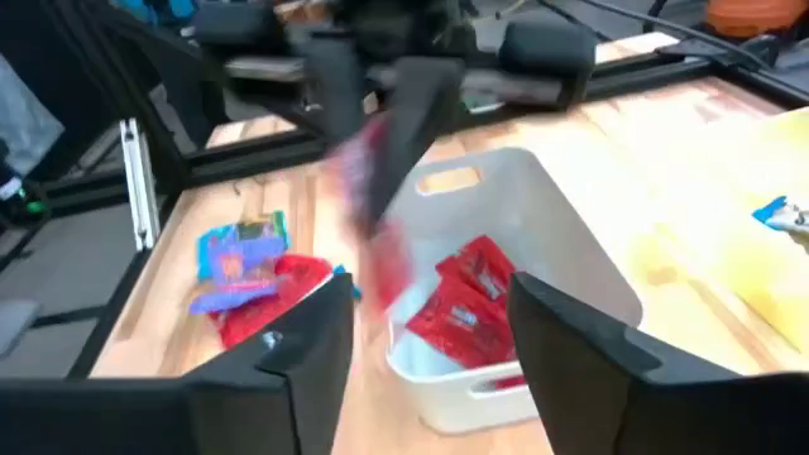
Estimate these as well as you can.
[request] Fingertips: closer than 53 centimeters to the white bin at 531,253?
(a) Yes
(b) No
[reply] a
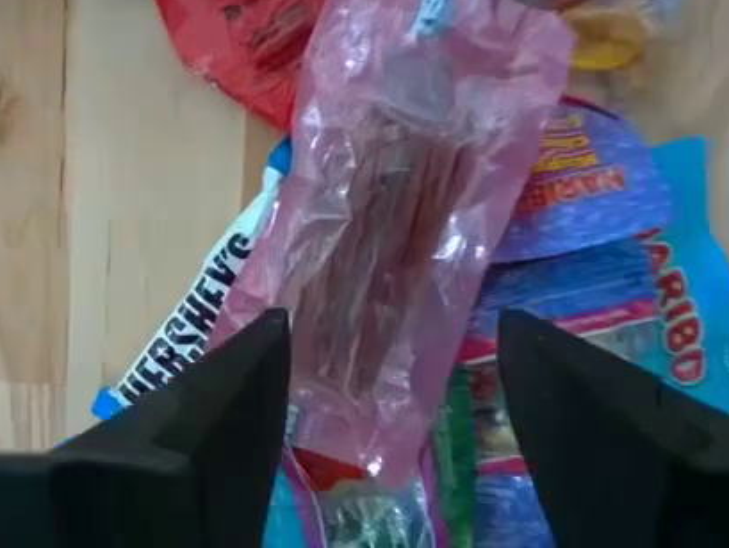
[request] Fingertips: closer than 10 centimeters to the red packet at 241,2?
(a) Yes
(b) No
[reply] a
